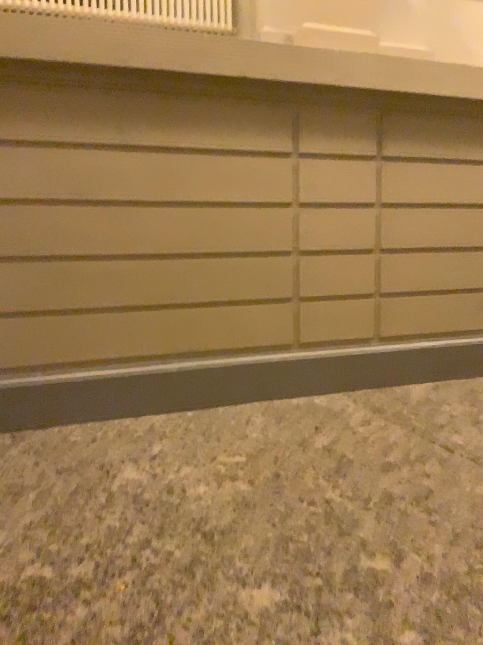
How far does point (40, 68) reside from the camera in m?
2.82

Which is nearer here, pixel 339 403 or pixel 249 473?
pixel 249 473

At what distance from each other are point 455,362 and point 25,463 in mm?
2847

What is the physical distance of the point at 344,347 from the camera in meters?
3.63

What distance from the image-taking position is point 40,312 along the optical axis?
9.75ft

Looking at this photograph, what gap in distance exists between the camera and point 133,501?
2.06 m

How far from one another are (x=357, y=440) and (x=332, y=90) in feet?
7.15

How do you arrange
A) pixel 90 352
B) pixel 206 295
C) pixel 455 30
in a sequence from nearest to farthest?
1. pixel 90 352
2. pixel 206 295
3. pixel 455 30

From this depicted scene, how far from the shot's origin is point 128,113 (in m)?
3.02

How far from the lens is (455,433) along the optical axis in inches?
107

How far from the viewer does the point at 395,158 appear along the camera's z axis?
3635 mm

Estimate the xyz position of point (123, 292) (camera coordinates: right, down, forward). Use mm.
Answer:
(-680, -134, 3117)

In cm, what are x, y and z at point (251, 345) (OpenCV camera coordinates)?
(7, 19, 342)

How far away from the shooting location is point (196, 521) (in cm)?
188

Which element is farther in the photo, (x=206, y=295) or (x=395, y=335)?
(x=395, y=335)

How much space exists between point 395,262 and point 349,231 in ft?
1.37

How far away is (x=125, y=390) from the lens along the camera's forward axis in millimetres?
3107

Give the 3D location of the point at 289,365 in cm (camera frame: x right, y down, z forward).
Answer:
(32, 32, 348)

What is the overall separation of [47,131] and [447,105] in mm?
2652

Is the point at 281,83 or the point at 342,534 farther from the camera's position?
the point at 281,83

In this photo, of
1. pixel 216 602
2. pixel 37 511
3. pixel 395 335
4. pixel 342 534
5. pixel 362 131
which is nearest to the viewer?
pixel 216 602

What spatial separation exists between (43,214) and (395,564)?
94.6 inches

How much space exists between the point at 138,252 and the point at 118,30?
118 cm
